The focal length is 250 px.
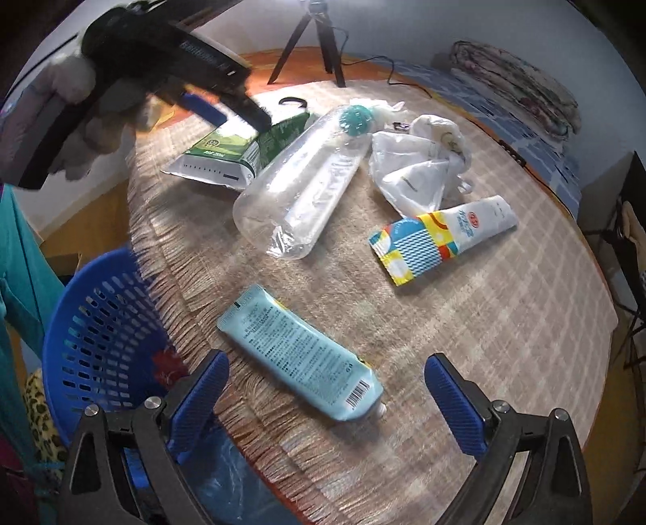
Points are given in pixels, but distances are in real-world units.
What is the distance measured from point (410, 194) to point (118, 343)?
17.68 inches

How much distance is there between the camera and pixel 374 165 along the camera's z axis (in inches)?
7.79

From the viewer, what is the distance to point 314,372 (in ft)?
0.421

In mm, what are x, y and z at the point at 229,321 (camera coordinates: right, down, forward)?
(-58, 25, 142)

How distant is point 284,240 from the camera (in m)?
0.171

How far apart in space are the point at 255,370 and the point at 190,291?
0.068m

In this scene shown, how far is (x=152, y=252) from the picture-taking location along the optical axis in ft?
0.516

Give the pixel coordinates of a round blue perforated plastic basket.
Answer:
[93, 323]

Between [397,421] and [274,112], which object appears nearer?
[397,421]

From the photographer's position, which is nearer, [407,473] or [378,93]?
[407,473]

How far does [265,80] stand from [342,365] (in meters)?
0.494

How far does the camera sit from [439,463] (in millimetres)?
117

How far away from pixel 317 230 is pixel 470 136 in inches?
14.02

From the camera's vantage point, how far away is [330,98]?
0.982 ft

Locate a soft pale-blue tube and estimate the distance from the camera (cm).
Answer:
(299,360), 13.1 cm

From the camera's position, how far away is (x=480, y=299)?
17.3 centimetres

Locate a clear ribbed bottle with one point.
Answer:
(299, 194)

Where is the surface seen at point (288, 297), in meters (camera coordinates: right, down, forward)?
(-0.023, 0.011, 0.157)

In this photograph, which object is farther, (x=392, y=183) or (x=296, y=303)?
(x=392, y=183)

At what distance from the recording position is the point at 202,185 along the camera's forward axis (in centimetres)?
19.2
